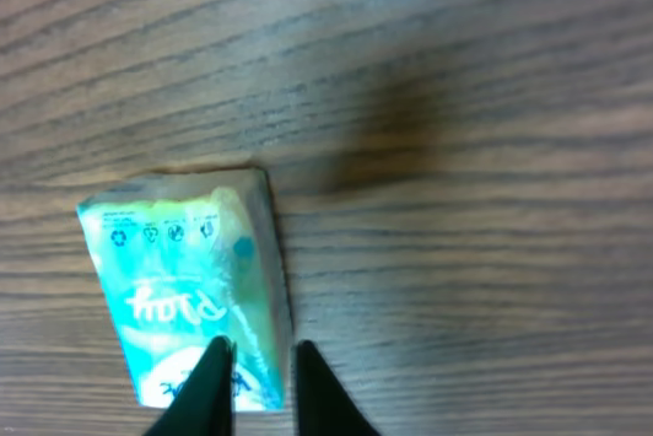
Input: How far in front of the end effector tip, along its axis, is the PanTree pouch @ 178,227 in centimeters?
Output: About 2.0cm
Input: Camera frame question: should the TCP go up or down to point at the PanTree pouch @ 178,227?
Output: Up
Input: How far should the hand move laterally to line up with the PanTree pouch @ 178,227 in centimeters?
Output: Left 2.5cm
